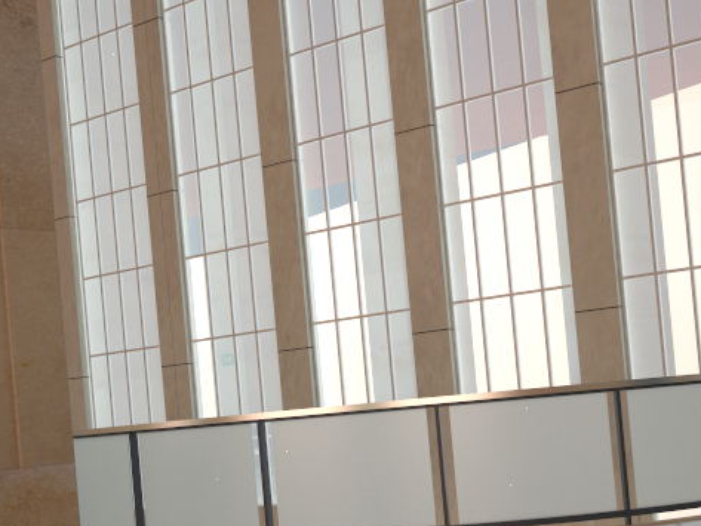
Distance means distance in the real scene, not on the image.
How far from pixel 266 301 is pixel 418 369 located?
4024 millimetres

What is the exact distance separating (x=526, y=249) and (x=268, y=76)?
21.8 ft

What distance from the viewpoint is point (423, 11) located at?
22926 mm

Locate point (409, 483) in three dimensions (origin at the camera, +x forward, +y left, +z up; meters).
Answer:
(15.74, -0.71, -2.67)

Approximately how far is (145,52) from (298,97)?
14.1ft

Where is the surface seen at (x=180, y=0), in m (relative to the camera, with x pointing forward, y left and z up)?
(27.13, 3.37, 5.20)

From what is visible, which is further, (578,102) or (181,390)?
(181,390)

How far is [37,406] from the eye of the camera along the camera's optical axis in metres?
11.6

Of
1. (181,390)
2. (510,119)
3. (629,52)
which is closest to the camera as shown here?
(629,52)

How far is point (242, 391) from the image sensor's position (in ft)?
84.4

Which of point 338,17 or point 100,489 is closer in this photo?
point 100,489

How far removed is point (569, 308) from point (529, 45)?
435 centimetres

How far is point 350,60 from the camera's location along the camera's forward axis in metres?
24.1

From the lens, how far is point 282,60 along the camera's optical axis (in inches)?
984

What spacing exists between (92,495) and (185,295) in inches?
320

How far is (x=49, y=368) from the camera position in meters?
11.7

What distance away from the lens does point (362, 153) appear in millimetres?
23841

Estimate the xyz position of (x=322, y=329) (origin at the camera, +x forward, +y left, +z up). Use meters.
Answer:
(24.37, 0.52, -1.24)

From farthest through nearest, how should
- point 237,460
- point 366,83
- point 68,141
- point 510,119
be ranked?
point 68,141 > point 366,83 > point 510,119 > point 237,460

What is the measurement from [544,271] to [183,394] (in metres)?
8.84

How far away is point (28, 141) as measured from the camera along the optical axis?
11.9m

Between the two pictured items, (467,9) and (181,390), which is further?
(181,390)

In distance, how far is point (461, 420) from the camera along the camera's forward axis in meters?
15.6
